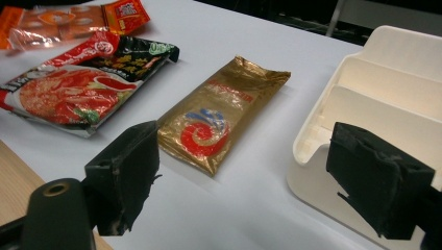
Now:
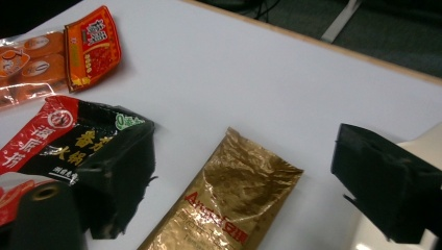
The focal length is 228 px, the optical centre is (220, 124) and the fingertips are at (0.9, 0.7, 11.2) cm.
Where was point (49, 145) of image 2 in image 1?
[96, 58]
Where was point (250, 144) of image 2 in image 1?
[251, 64]
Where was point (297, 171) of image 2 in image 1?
[286, 74]
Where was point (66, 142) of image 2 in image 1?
[109, 59]
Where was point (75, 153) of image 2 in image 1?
[117, 64]
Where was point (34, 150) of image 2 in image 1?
[85, 58]
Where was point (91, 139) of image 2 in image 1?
[128, 59]
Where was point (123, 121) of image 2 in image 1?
[156, 47]
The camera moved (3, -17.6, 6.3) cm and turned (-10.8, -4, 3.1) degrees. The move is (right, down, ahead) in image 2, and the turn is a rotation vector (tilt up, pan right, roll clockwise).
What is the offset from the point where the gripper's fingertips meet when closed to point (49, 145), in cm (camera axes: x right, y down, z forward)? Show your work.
Match in image 1: (96, 58)
Lens distortion: small
With the camera's turn undone = (96, 58) rotated by (10.8, 4, -3.1) degrees = (103, 19)
Parallax in y = 19 - 145 = -126 px
Pixels from centre = 19 - 124 = -105 px
Depth = (focal length * move down - pixels from centre * move ahead) / parallax = (228 * (-17.6) - (-105) * 6.3) / (-126) = (-4012.8 - (-661.5)) / (-126) = -3351.3 / (-126) = 26.6 cm
Right of the camera ≈ -20.2 cm
Down from the camera ≈ 2.5 cm
Offset = (right, down, depth) - fingertips = (-20.2, 2.5, 26.6) - (0.9, 0.7, 11.2) = (-21.1, 1.8, 15.4) cm
Between the fingers? no
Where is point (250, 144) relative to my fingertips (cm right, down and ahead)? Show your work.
Match in image 1: (251, 64)
Lens distortion: small
With the camera's turn undone = (251, 64) rotated by (10.8, 4, -3.1) degrees = (266, 12)
Parallax in y = 12 - 144 = -132 px
Pixels from centre = 12 - 124 = -112 px
Depth = (focal length * move down - pixels from centre * move ahead) / parallax = (228 * (-17.6) - (-112) * 6.3) / (-132) = (-4012.8 - (-705.6)) / (-132) = -3307.2 / (-132) = 25.1 cm
Right of the camera = (x - centre x) * depth / focal length = (250 - 220) * 25.1 / 228 = 3.3 cm
Down from the camera = (y - centre y) * depth / focal length = (144 - 124) * 25.1 / 228 = 2.2 cm
Offset = (right, down, depth) - fingertips = (3.3, 2.2, 25.1) - (0.9, 0.7, 11.2) = (2.4, 1.5, 13.9) cm
Between the fingers? no
